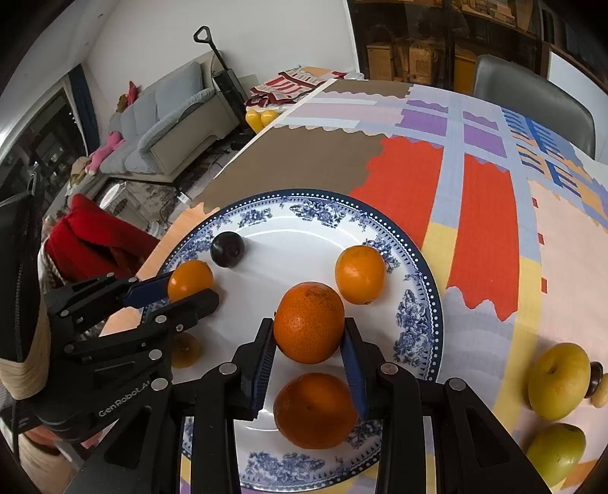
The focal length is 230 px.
### Find the distance between the spot at pixel x=403, y=386 and the camera.
It's roughly 64 mm from the lens.

### Compute the depth of the spot at pixel x=156, y=187 in camera coordinates.
Somewhere near 1785 mm.

### What is the depth value of the spot at pixel x=333, y=133?
256 mm, roughly.

